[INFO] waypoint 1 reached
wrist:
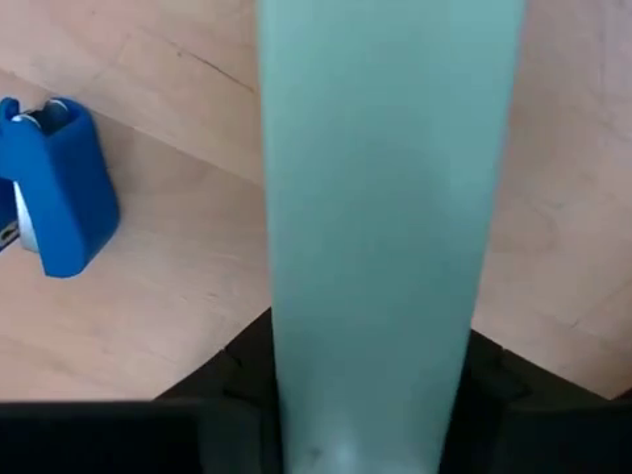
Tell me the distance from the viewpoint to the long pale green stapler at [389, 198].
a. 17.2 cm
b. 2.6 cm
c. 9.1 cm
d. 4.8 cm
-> d. 4.8 cm
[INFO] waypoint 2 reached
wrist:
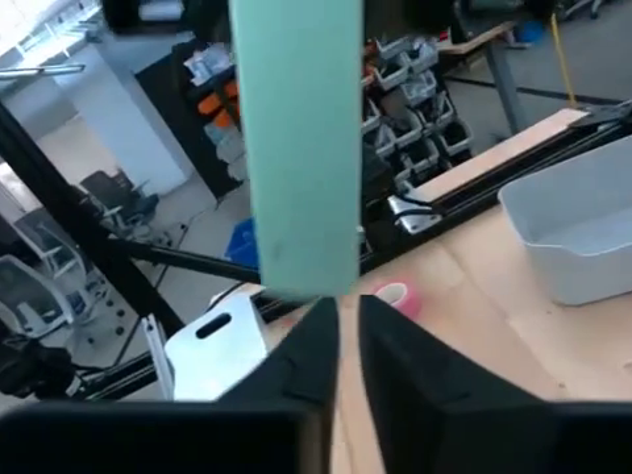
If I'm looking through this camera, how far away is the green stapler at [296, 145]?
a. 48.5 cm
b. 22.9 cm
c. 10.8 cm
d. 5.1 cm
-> c. 10.8 cm
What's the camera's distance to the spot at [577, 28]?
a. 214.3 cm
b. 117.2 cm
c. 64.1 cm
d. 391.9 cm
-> d. 391.9 cm
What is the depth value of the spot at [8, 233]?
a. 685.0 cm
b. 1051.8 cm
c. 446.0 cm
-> c. 446.0 cm
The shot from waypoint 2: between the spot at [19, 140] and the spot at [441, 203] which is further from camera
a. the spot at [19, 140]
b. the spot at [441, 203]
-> b. the spot at [441, 203]
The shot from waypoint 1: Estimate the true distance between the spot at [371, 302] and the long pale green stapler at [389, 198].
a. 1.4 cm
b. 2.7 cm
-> a. 1.4 cm
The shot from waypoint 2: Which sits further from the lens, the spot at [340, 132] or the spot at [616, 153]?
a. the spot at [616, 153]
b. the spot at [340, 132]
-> a. the spot at [616, 153]
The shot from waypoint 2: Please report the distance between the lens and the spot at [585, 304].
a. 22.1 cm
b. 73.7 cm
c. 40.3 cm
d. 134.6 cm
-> c. 40.3 cm
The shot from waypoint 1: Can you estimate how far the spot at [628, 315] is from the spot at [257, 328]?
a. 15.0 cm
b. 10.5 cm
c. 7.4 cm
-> b. 10.5 cm
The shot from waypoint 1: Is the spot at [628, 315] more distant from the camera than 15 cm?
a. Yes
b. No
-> b. No
